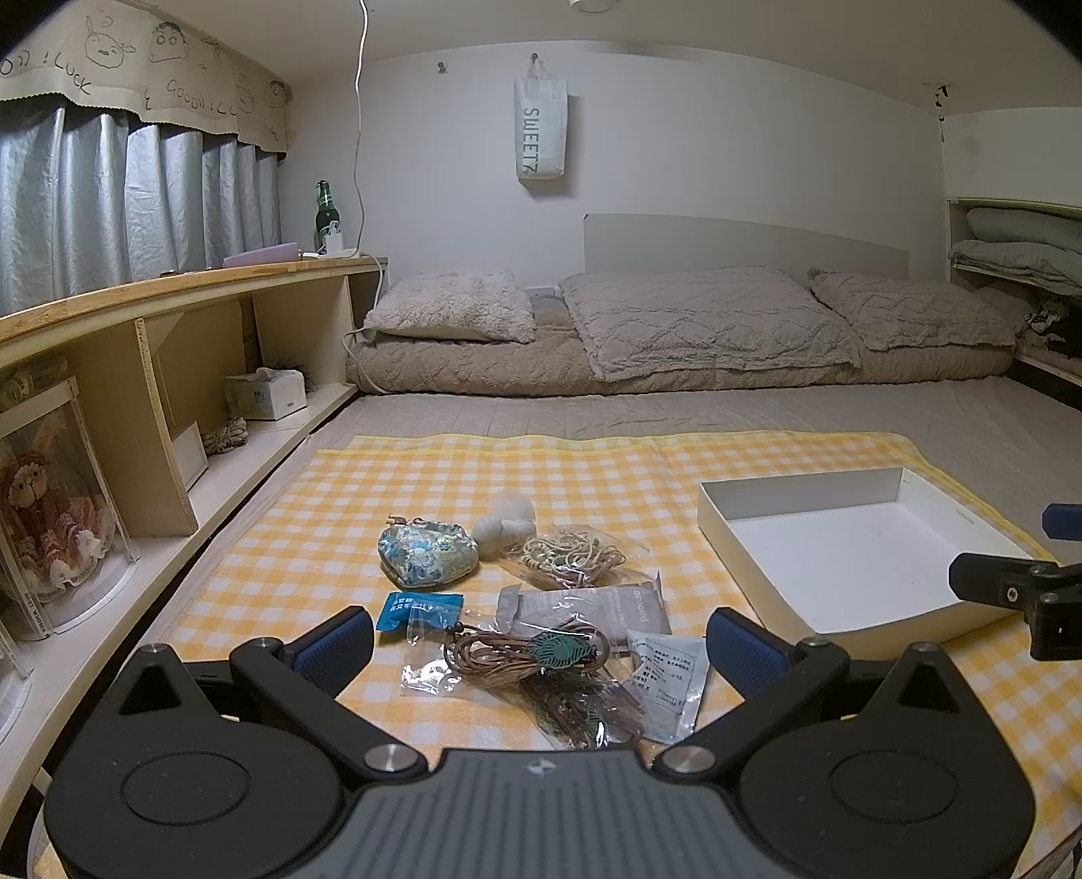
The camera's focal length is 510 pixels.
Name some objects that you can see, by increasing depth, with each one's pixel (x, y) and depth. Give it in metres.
bundled brown cord: [587, 711], 0.300 m
gray plastic package: [667, 680], 0.326 m
bundled brown cord: [486, 658], 0.340 m
blue packet: [438, 610], 0.397 m
gray plastic package: [613, 610], 0.398 m
blue floral pouch: [415, 553], 0.449 m
white open box: [860, 560], 0.459 m
white fluffy ball: [510, 520], 0.513 m
white tissue box: [266, 394], 0.829 m
gray pillow: [450, 305], 1.047 m
gray pillow: [884, 314], 1.094 m
green glass bottle: [327, 218], 1.151 m

